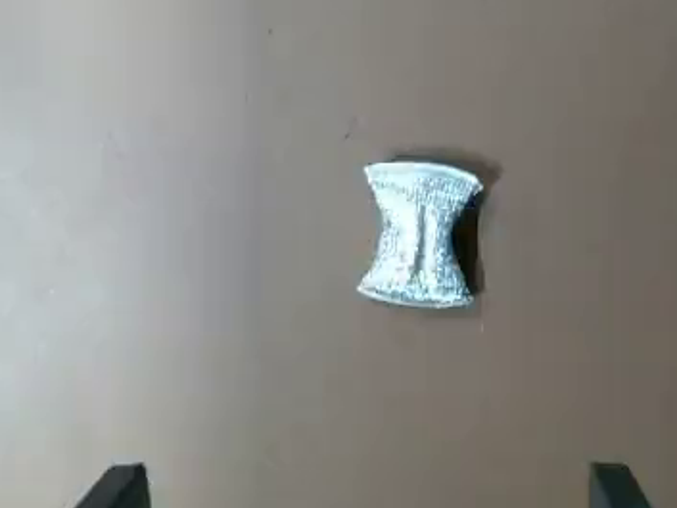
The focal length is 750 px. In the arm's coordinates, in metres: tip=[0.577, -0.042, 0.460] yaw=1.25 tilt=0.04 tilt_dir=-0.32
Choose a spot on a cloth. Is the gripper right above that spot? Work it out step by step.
Cloth: pixel (420, 234)
Spot straight below the gripper: (407, 195)
Offset right in the image ≈ 0.009 m
Offset up in the image ≈ -0.032 m
Image right, in the arm's axes = (cos(yaw), sin(yaw)) = (cos(1.25), sin(1.25)) = (0.315, 0.949)
Image up, in the arm's axes = (-sin(yaw), cos(yaw)) = (-0.949, 0.315)
Move = offset right × image right + offset up × image up = 0.009 × (0.315, 0.949) + (-0.032) × (-0.949, 0.315) = (0.033, -0.002) m
New position = tip + move = (0.577, -0.042) + (0.033, -0.002) = (0.610, -0.044) m
Length of the move = √(0.033² + (-0.002)²) = 0.033 m
Lined up (within 0.02 m)? 0.033 ≥ 0.02, so no
